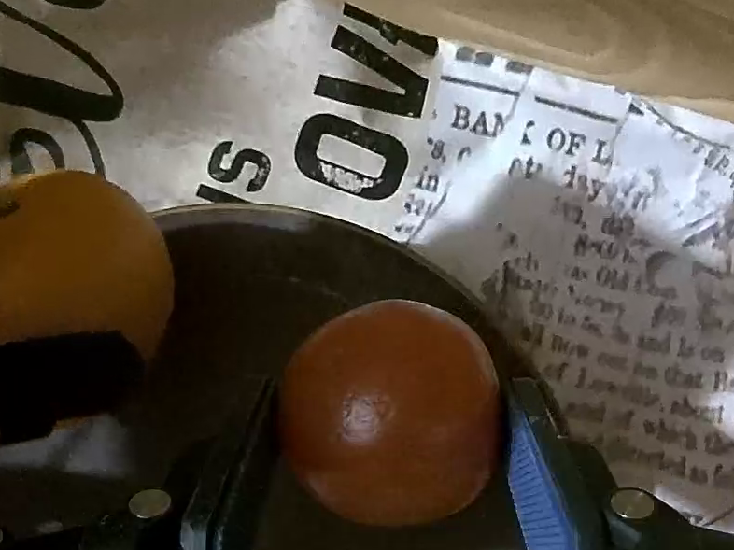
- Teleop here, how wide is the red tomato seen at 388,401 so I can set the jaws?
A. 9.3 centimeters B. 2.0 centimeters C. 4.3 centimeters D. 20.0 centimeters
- C. 4.3 centimeters
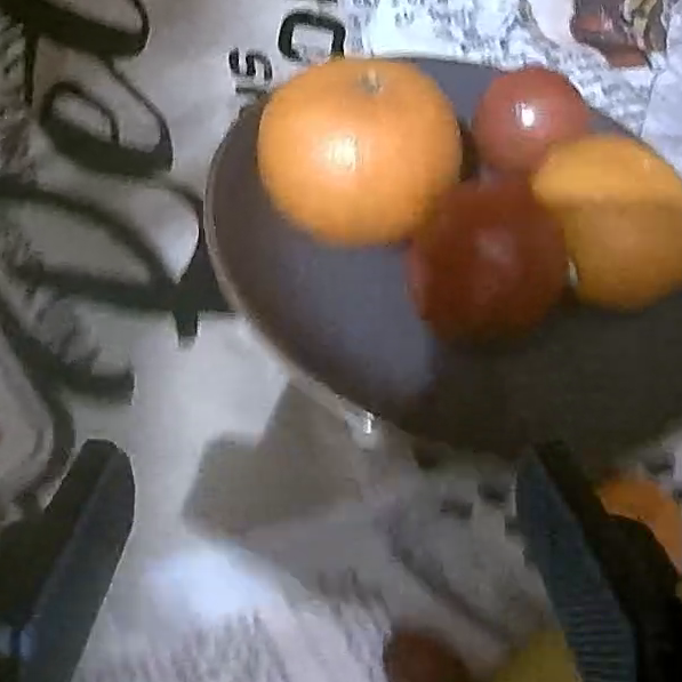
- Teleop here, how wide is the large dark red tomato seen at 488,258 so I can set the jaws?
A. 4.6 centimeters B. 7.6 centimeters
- A. 4.6 centimeters
